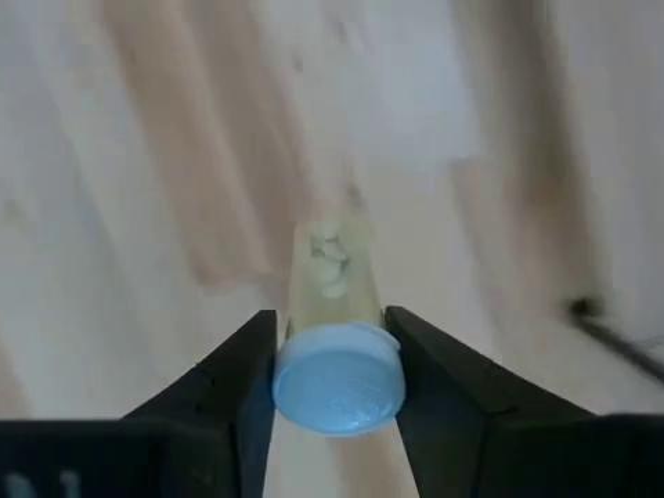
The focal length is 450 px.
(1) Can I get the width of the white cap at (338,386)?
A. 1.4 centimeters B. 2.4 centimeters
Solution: B
